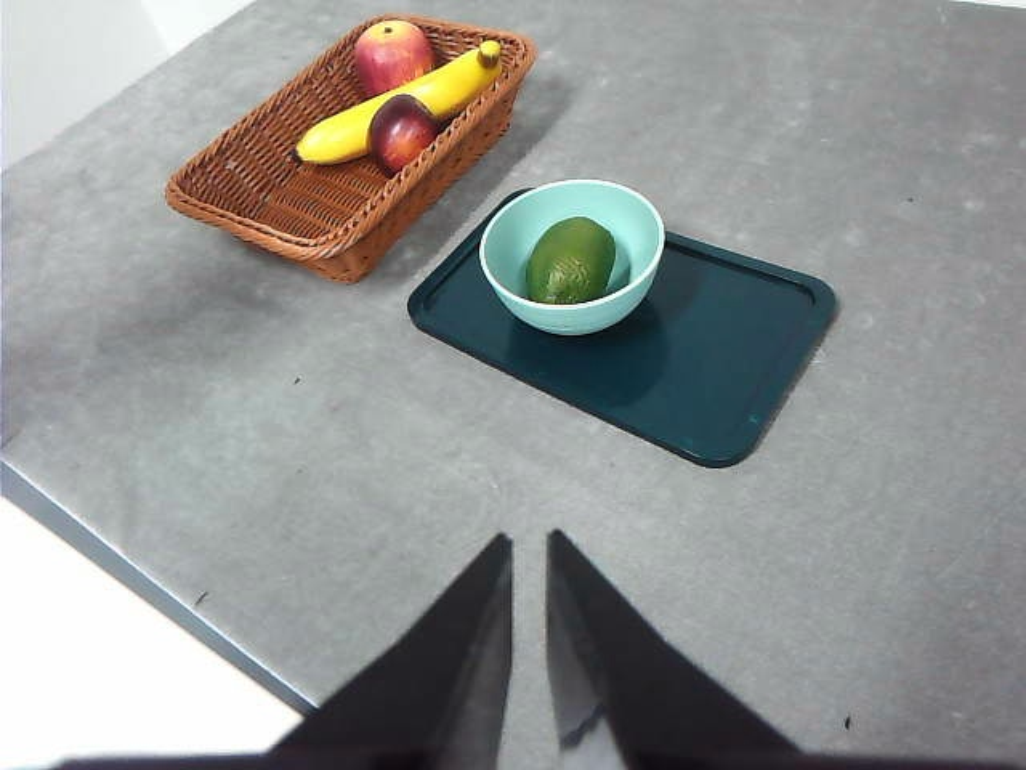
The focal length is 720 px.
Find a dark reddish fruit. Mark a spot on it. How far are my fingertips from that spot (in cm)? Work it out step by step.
Where the fingertips would meet: at (531, 556), depth ≈ 12.3 cm
Dark reddish fruit: at (403, 130), depth ≈ 56.5 cm
Forward = object depth − fingertip depth = 56.5 − 12.3 = 44.2 cm
Right of the fingertips ≈ -9.7 cm
Down from the fingertips ≈ -22.6 cm
Straight-line distance = √(forward² + right² + down²) = √(44.2² + (-9.7)² + (-22.6)²) = 50.6 cm
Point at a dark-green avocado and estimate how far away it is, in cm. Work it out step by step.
Position in the image: (569, 262)
Edges: (528, 260), (614, 260)
Size in the image = 614 − 528 = 86 px
Physical size ≈ 5.8 cm
Depth = focal length × physical size ÷ size in the image = 720 × 5.8 ÷ 86 = 48.6 cm
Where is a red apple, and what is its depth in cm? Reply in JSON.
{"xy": [393, 53], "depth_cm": 62.6}
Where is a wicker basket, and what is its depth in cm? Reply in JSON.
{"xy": [258, 193], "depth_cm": 62.1}
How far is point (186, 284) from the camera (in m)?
0.589
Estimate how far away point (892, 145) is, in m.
0.565
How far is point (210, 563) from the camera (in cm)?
43.1
